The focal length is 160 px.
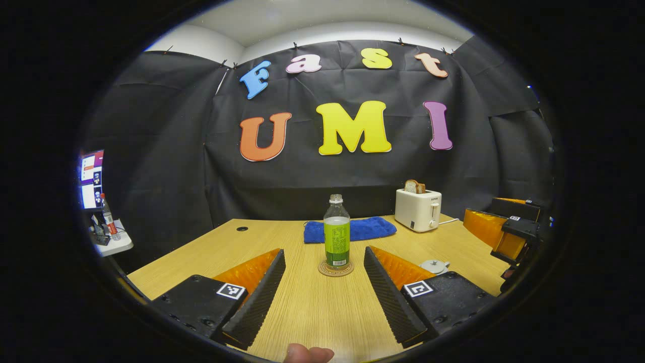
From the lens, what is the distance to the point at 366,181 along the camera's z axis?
26.83 inches

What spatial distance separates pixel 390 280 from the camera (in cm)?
8.4

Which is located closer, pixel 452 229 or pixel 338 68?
pixel 452 229

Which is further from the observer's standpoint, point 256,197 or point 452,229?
point 256,197

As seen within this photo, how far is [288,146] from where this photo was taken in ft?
2.365

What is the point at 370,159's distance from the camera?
26.65 inches

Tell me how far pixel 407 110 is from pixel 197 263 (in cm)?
106.1

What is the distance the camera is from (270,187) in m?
0.719

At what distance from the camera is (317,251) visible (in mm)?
418

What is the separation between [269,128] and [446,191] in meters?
0.985

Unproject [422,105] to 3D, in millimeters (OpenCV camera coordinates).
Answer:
(523, -467, 615)

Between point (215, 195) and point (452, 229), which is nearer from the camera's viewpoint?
point (452, 229)

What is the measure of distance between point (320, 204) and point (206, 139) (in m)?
0.782

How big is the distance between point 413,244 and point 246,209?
751 millimetres

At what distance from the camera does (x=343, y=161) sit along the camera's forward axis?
68.9 centimetres

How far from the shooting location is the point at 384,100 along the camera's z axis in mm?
655

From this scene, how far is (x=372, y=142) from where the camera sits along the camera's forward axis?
0.671 m

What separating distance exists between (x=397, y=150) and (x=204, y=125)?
1.074 meters

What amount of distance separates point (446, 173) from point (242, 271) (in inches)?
35.93

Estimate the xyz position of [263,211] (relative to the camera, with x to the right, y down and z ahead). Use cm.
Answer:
(-28.5, 14.9, 74.3)

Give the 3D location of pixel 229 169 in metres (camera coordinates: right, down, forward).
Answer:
(-0.479, -0.092, 0.739)
